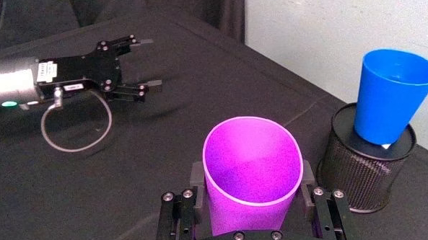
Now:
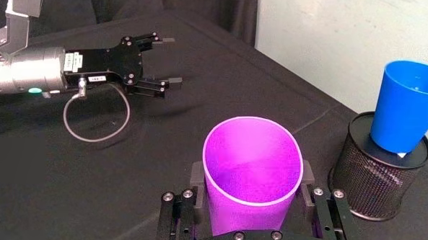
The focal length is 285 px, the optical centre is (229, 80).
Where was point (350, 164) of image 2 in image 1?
[335, 158]
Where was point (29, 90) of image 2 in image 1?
[3, 104]
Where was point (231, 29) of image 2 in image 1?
[218, 24]
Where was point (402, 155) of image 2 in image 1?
[386, 146]
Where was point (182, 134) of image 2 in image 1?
[168, 136]
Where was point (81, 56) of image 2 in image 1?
[55, 65]
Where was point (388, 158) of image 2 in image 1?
[373, 151]
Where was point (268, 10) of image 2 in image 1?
[255, 1]
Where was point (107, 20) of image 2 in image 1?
[89, 23]
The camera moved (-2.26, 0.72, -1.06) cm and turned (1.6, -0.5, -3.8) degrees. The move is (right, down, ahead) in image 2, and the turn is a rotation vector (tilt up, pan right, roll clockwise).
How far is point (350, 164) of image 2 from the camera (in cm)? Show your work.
In image 1: (335, 158)
Lens distortion: small
With the camera's turn undone = (335, 158) rotated by (-1.6, 0.5, 3.8) degrees = (333, 174)
Disparity in x = 333 - 350 = -17 px
Pixels from centre = 333 - 229 = 104 px
Depth = (focal length * move right - pixels from centre * move ahead) / disparity = (285 * (-2.26) - 104 * (-1.06)) / (-17) = (-644.1 - (-110.24)) / (-17) = -533.86 / (-17) = 31.4 cm
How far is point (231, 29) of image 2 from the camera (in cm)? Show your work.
In image 1: (218, 24)
Lens distortion: small
With the camera's turn undone = (218, 24) rotated by (-1.6, 0.5, 3.8) degrees = (224, 32)
Disparity in x = 224 - 231 = -7 px, too small to triangulate
Estimated depth ~ 102.5 cm
